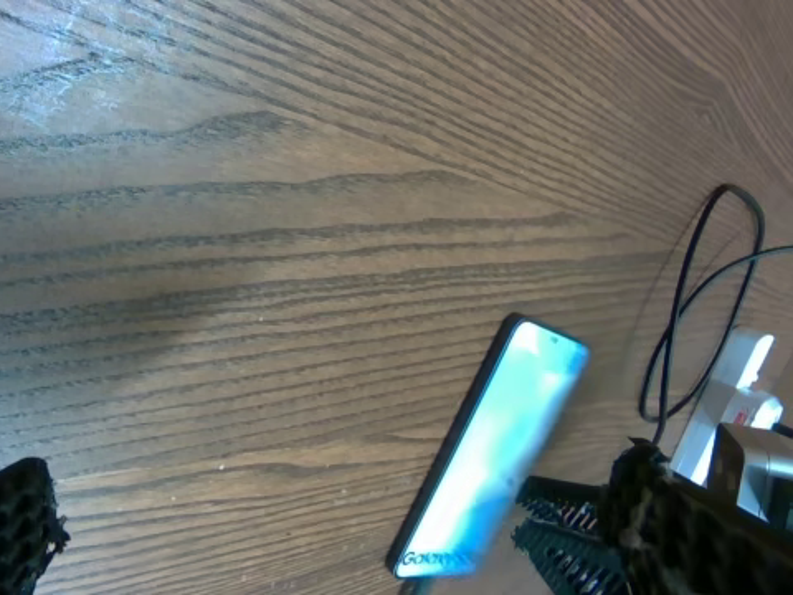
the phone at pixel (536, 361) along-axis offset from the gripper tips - 17 centimeters
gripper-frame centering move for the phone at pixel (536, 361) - right: 12 centimeters, then down: 8 centimeters
